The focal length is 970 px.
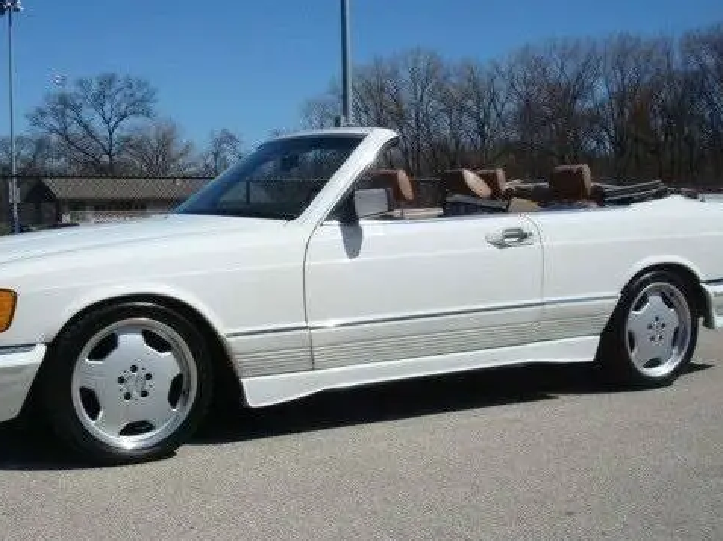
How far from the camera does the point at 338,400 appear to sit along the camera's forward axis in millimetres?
6128

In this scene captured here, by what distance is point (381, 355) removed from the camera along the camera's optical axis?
518cm

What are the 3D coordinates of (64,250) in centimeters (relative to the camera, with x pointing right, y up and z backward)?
(-140, 9, -453)

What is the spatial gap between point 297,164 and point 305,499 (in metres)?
2.20

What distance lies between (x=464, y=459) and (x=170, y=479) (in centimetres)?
141

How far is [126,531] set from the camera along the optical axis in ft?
12.3

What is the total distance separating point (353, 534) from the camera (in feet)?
12.2

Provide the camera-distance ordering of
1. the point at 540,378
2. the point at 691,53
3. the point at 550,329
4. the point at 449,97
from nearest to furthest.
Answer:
the point at 550,329
the point at 540,378
the point at 449,97
the point at 691,53

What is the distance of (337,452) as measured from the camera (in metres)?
4.86

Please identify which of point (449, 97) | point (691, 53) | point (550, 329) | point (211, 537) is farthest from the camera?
point (691, 53)

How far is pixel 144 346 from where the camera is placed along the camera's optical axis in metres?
4.59

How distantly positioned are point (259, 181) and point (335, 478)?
1978 millimetres

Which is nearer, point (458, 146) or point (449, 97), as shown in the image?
point (458, 146)

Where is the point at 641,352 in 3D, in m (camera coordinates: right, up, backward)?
(1.79, -0.52, -6.28)

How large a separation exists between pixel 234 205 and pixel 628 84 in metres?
63.6

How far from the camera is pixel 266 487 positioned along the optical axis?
4.29 meters

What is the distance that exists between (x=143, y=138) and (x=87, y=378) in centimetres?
7227

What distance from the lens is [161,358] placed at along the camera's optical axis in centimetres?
462

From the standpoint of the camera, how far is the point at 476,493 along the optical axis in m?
4.21

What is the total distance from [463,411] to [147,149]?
63565mm

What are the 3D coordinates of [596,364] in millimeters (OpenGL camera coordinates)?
(1538, -616, -6422)

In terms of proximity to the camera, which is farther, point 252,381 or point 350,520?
point 252,381
